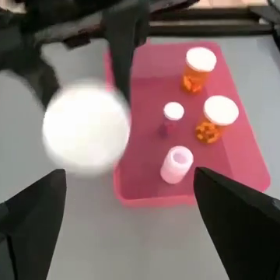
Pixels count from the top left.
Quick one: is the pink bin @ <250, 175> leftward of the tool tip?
No

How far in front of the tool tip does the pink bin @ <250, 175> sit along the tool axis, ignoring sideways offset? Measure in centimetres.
19.1 centimetres

